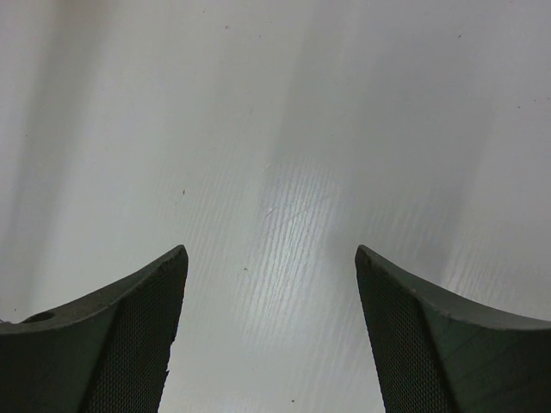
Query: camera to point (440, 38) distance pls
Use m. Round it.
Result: 0.21
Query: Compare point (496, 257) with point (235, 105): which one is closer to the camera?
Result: point (496, 257)
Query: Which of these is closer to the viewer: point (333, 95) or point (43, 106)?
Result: point (333, 95)
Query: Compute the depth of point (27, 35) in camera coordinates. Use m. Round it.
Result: 0.37
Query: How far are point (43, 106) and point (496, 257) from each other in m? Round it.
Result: 0.43
